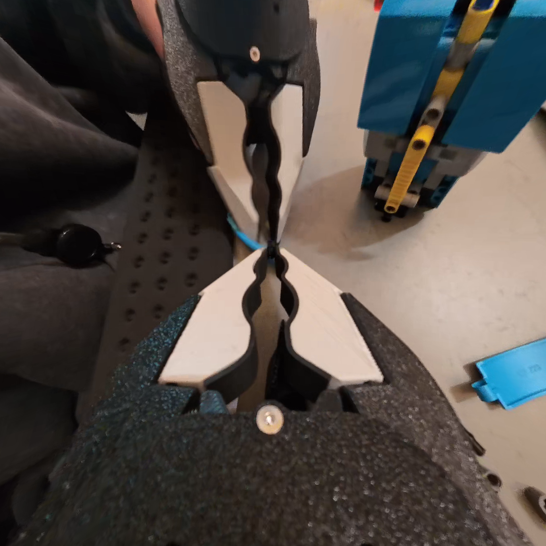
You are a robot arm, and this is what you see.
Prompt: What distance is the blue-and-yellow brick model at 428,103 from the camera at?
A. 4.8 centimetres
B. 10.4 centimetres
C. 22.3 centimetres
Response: B

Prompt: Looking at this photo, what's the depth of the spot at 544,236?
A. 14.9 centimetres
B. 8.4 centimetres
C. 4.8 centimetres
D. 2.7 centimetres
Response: A

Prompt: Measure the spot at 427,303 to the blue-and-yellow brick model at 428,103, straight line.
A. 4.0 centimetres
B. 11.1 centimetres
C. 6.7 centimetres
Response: B

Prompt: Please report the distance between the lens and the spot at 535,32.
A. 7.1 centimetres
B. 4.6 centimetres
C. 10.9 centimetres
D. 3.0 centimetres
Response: A

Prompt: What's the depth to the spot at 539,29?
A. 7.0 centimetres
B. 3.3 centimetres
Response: A

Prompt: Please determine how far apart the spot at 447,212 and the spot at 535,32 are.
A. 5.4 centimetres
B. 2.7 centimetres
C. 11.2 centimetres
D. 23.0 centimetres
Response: C

